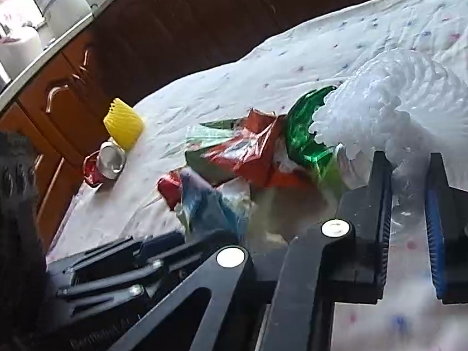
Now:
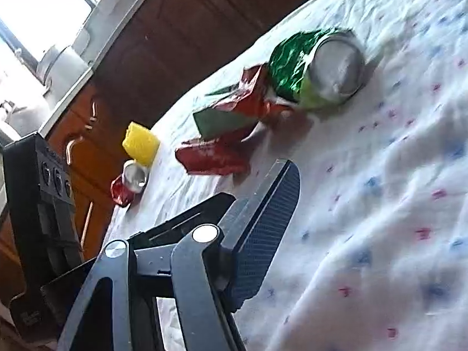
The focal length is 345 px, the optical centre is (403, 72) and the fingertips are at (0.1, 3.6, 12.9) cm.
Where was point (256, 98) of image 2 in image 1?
[264, 164]
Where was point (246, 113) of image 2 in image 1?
[251, 178]
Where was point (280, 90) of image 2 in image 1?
[294, 152]
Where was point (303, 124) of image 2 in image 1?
[316, 199]
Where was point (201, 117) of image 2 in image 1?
[194, 158]
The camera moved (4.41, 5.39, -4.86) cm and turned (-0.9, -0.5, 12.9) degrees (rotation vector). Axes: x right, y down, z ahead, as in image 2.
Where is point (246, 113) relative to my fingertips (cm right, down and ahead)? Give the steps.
Match in image 1: (251, 178)
Lens distortion: too large to triangulate
Depth by eye: about 25.2 cm
Right of the camera: about -12.4 cm
Down from the camera: about 3.2 cm
From the fingertips = (right, down, depth) - fingertips = (-12.4, 3.2, 25.2) - (0.1, 3.6, 12.9) = (-12.5, -0.4, 12.3) cm
Between the fingers? no
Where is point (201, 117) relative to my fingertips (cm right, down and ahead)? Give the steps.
Match in image 1: (194, 158)
Lens distortion: too large to triangulate
Depth by eye: about 26.4 cm
Right of the camera: about -17.7 cm
Down from the camera: about 3.9 cm
From the fingertips = (right, down, depth) - fingertips = (-17.7, 3.9, 26.4) - (0.1, 3.6, 12.9) = (-17.8, 0.3, 13.5) cm
Between the fingers? no
